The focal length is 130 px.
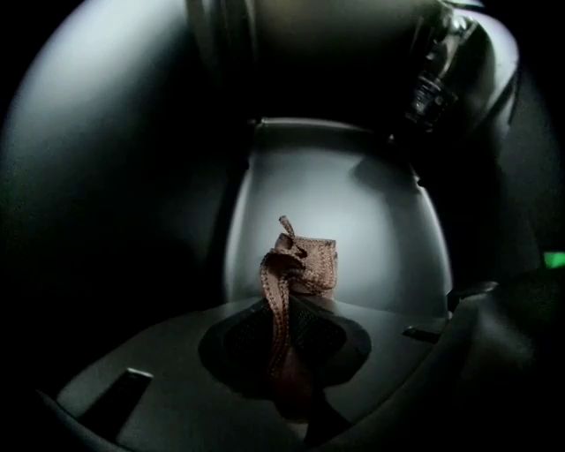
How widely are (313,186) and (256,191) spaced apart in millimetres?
73

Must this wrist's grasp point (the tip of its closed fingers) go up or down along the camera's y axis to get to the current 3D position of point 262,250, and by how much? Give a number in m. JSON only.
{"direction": "up", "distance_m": 0.026}

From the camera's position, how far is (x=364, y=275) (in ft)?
0.409

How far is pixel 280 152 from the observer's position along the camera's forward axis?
188 mm

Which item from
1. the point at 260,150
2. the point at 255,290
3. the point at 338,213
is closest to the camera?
the point at 255,290

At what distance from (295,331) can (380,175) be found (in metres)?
0.232

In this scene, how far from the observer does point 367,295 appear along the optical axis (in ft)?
0.385

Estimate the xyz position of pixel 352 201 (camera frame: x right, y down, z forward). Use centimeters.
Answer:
(8.9, -2.8, 15.7)

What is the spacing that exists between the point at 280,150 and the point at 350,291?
20.8 cm

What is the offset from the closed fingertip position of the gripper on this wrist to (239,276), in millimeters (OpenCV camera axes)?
(-52, 1, 17)

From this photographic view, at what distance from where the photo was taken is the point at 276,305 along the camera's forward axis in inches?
3.82

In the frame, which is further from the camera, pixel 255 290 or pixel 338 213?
pixel 338 213

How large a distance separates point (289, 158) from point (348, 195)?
0.098 metres

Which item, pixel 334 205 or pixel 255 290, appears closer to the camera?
pixel 255 290

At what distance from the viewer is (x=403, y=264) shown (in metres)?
0.126

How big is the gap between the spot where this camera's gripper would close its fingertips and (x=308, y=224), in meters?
0.067

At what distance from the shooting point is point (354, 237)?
0.460ft

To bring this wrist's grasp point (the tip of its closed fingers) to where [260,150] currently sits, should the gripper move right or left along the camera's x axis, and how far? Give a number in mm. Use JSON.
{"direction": "left", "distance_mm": 42}

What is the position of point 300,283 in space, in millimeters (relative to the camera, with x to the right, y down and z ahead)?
(15, 50, 106)

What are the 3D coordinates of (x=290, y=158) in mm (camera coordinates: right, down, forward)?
(10, -96, 183)

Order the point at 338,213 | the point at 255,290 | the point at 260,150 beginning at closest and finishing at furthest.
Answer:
the point at 255,290 → the point at 338,213 → the point at 260,150

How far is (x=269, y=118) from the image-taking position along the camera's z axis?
0.217 m

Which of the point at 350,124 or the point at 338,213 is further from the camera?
the point at 350,124

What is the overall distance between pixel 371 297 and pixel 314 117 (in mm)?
298

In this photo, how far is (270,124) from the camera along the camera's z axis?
0.710 feet

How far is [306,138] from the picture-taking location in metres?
0.201

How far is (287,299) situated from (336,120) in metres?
0.303
